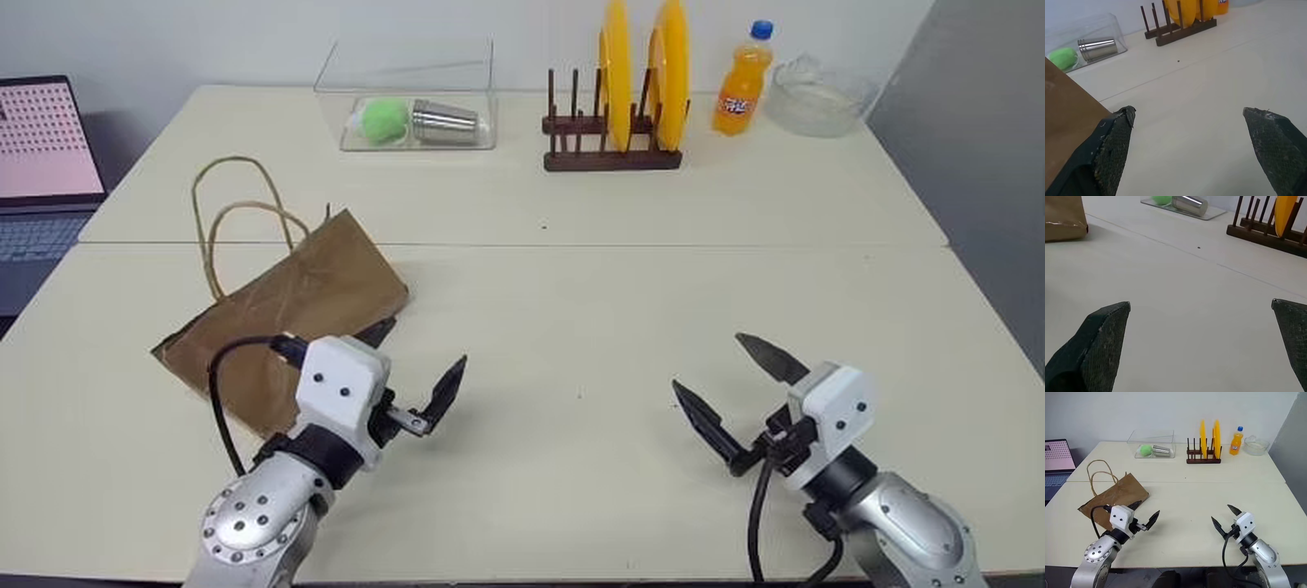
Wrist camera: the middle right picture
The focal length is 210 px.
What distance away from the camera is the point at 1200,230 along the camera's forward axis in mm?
453

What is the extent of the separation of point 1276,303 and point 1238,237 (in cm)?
38.6

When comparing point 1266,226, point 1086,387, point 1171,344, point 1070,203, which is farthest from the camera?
point 1266,226

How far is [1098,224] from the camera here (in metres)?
0.428

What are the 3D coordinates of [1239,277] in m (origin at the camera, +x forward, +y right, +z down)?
(0.297, 0.091, -0.024)

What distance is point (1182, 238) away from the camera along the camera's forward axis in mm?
400

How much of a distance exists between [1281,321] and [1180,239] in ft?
1.070

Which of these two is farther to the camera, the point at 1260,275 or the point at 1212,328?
the point at 1260,275

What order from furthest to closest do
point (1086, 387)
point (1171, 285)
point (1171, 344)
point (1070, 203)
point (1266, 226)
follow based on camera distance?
point (1266, 226) > point (1070, 203) > point (1171, 285) > point (1171, 344) > point (1086, 387)

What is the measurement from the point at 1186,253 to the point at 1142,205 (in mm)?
318

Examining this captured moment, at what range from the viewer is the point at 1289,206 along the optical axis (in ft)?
1.240

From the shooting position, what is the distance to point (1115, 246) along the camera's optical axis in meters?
0.346

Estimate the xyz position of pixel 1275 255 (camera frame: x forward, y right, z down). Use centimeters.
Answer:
(39.1, 18.9, -7.3)

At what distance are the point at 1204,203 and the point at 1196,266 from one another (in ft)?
1.033

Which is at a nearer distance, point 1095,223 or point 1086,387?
point 1086,387

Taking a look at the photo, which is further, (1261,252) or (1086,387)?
(1261,252)

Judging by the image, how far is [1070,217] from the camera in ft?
1.132

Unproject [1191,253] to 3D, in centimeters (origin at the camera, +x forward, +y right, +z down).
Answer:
(34.8, 2.6, -6.8)

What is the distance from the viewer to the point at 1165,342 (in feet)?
0.622

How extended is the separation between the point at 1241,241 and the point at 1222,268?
0.513 ft

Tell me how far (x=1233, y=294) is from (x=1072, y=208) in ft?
0.969

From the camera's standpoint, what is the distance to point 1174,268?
0.984ft

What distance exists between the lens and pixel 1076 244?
344 mm
